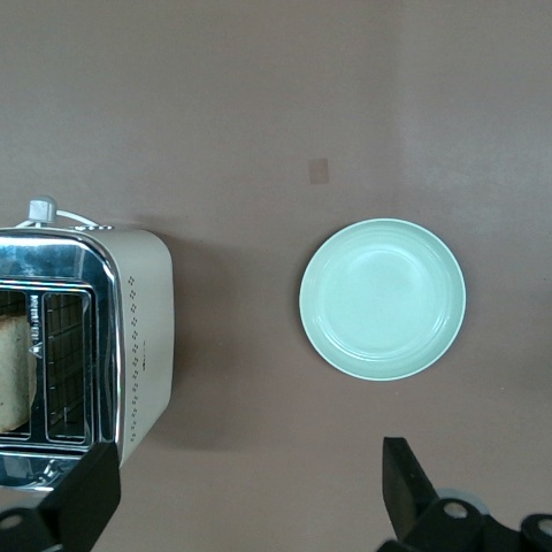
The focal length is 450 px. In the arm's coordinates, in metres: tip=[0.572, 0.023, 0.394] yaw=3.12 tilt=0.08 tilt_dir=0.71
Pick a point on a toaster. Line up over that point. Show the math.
Toaster: at (133, 332)
Spot straight below the gripper: (293, 285)
Error right in the picture ~ -0.147 m
Error up in the picture ~ -0.021 m
Picture right, in the arm's axes = (cos(yaw), sin(yaw)) = (cos(3.12), sin(3.12)) = (-1.000, 0.022)
Picture up, in the arm's axes = (-sin(yaw), cos(yaw)) = (-0.022, -1.000)
Move = error right * picture right + error up * picture up = -0.147 * (-1.000, 0.022) + (-0.021) * (-0.022, -1.000) = (0.147, 0.018) m
New position = tip + move = (0.572, 0.023) + (0.147, 0.018) = (0.719, 0.041) m
Distance to move = sqrt(0.147**2 + 0.018**2) = 0.148 m
Lined up to begin with (within 0.02 m)? 0.148 >= 0.02, so no
